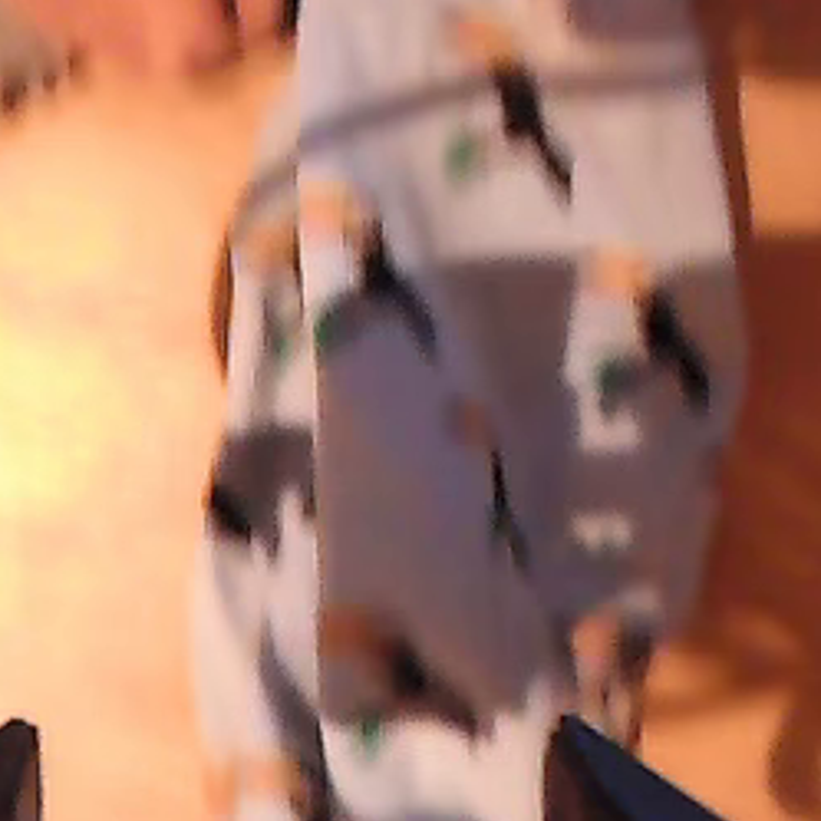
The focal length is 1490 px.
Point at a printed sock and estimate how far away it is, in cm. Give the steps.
Pixel: (463, 377)
Edge pixels: (225, 362), (741, 397)
Size in pixels = sqrt((741 - 225)**2 + (397 - 362)**2) = 517 px
Actual size ~ 8.5 cm
Depth = focal length * actual size / size in pixels = 1490 * 8.5 / 517 = 24.5 cm
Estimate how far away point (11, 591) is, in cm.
27.1
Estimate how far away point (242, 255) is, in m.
0.25
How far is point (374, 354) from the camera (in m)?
0.22
